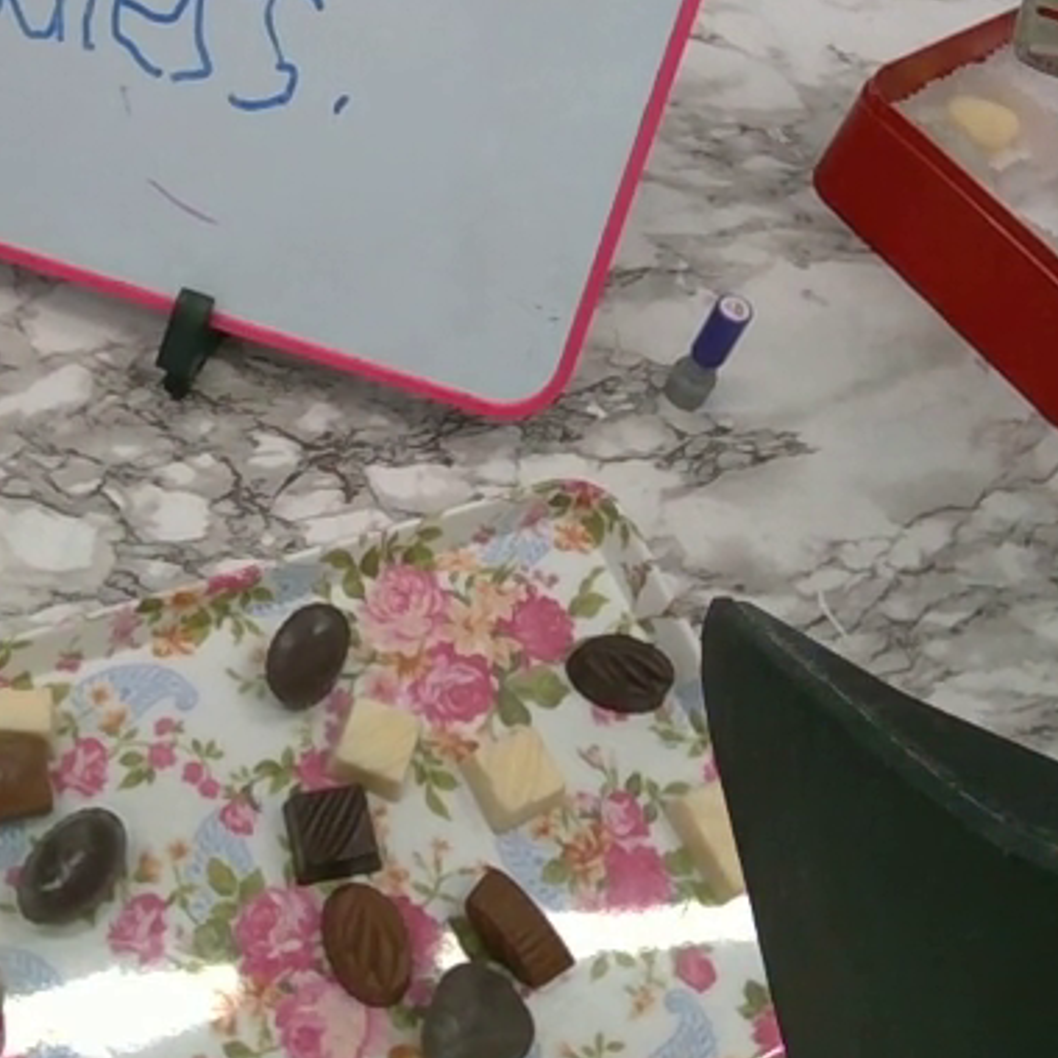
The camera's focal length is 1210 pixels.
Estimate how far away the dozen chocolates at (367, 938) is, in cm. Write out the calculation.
Actual span ≈ 3.3 cm
Edge pixels: (367, 883), (367, 1003)
Span in the image = 1003 - 883 = 120 px
Distance from the camera = focal length × actual span / span in the image = 1210 × 3.3 / 120 = 33.3 cm
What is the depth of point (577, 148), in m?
0.41
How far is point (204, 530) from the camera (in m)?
0.43
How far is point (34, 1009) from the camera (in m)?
0.34
